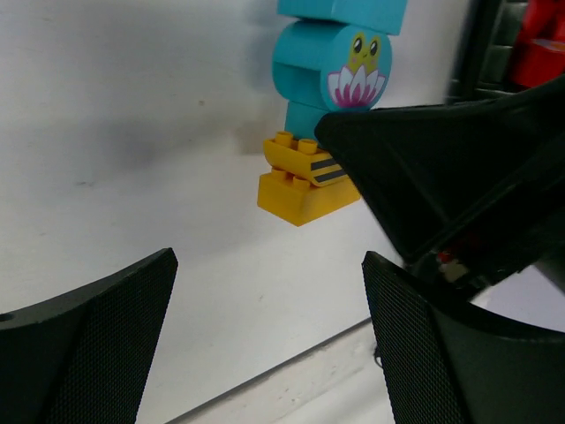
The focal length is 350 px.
gripper approach offset of the yellow brick at <300, 190>: 3.8 cm
the yellow brick at <300, 190> side relative to gripper (left/right): right
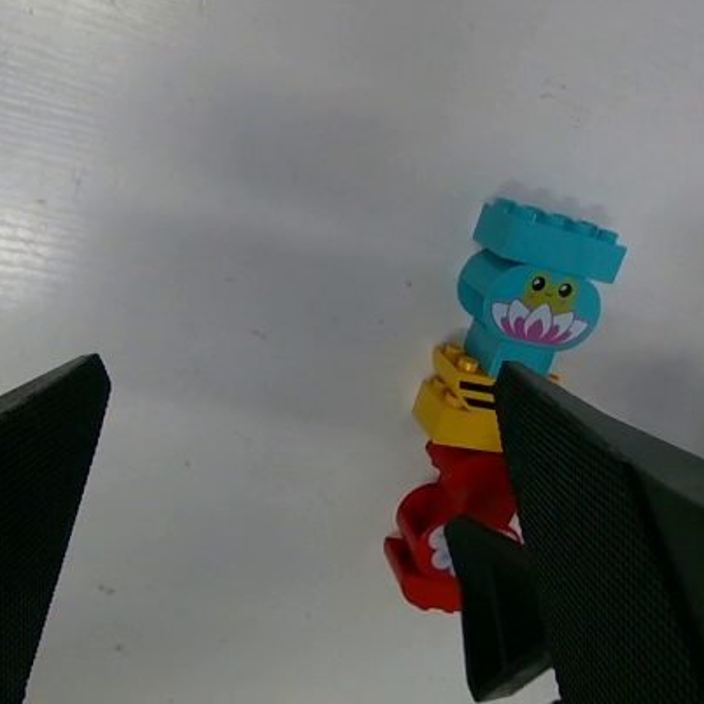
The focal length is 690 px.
gripper approach offset of the cyan brick at <536, 275>: 12.3 cm
the cyan brick at <536, 275> side relative to gripper (left/right): right
